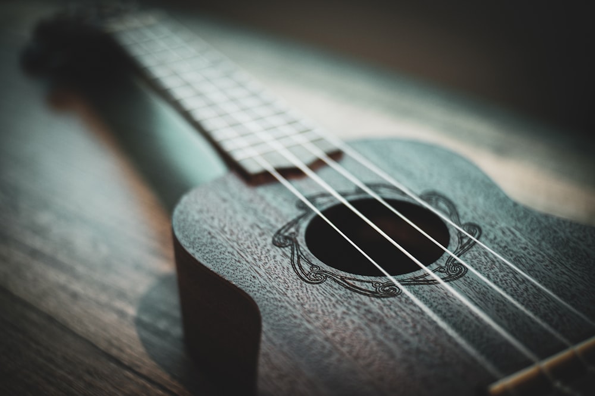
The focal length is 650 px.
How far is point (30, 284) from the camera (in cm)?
22.5
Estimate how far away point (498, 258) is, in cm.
18.4
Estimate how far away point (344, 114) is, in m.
0.337
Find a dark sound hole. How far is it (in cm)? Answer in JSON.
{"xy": [374, 240], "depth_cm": 23.2}
